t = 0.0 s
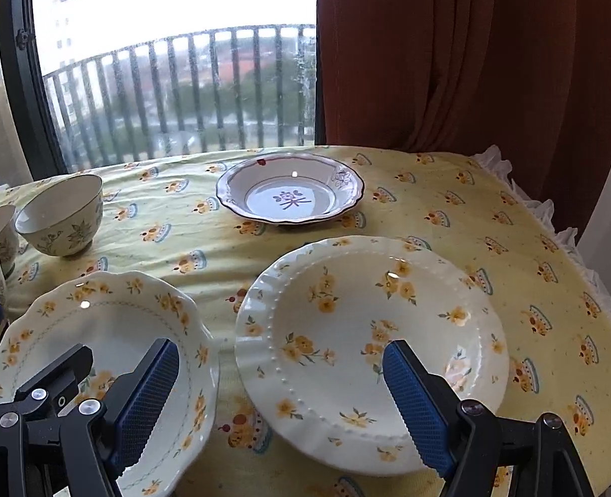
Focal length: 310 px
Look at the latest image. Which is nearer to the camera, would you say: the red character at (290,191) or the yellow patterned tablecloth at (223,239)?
The yellow patterned tablecloth

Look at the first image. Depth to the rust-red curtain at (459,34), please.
32.9 centimetres

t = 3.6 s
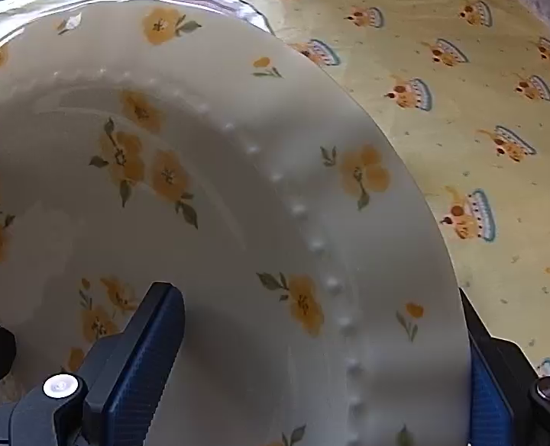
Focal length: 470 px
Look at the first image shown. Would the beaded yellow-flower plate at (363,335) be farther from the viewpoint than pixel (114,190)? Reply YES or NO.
NO

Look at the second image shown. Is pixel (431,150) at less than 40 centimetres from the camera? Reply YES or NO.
YES

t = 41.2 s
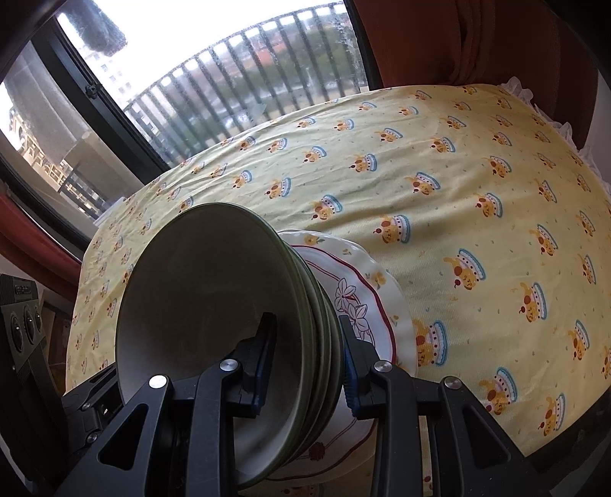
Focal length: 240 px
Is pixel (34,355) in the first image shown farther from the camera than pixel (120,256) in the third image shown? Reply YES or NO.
NO

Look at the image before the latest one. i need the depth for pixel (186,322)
12.0 centimetres

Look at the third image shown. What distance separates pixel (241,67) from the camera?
41.8 centimetres

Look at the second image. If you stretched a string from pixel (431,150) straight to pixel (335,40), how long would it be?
13.3 centimetres

